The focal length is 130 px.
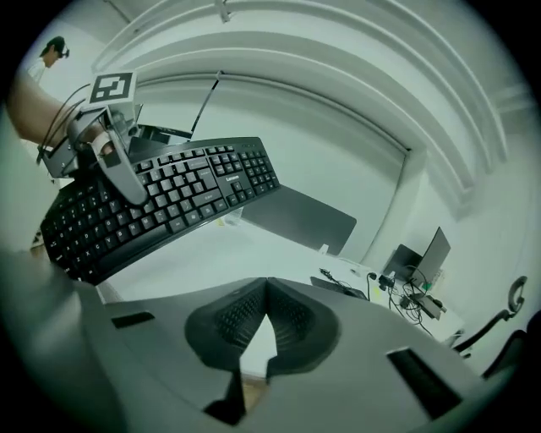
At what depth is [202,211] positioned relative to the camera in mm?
181

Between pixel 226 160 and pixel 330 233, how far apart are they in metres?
0.625

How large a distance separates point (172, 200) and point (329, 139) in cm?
100.7

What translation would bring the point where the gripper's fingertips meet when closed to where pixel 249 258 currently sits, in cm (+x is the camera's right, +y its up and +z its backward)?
(-5.9, -8.6, -28.7)

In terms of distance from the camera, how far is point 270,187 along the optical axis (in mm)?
285

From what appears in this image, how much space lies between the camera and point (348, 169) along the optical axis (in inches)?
32.43

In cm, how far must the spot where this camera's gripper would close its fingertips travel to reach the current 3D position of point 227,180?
17.7

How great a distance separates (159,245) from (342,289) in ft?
1.750

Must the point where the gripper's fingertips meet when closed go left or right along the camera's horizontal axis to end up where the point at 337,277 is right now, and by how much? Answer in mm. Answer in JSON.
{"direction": "right", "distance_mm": 288}

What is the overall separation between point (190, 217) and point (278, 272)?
306mm

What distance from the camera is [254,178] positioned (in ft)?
0.842

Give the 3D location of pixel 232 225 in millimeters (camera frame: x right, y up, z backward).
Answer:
(-175, -47, -564)

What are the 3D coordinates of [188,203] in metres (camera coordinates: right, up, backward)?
(-0.121, 0.017, -0.168)

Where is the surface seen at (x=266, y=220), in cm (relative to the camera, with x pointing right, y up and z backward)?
(-2.0, -2.7, -66.5)

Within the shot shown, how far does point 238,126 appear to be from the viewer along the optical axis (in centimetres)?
83.6

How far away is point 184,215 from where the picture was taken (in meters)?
0.163

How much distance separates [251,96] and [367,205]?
124.6 centimetres

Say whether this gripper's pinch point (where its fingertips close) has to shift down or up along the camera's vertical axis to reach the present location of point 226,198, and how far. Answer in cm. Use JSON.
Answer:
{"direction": "up", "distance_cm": 8.2}

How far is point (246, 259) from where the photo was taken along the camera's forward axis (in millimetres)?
382

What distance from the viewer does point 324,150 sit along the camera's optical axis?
2.685 feet

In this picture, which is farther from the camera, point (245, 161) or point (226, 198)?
point (245, 161)

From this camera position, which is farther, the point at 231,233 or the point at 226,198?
the point at 231,233

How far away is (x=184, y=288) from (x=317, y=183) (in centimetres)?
91.0

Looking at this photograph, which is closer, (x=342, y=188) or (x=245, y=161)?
(x=245, y=161)

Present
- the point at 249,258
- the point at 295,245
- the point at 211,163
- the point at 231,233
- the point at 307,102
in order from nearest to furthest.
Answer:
the point at 211,163 → the point at 249,258 → the point at 231,233 → the point at 295,245 → the point at 307,102

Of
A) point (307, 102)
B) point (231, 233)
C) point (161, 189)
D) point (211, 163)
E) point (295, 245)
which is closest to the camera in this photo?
point (161, 189)

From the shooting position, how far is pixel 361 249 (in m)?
0.921
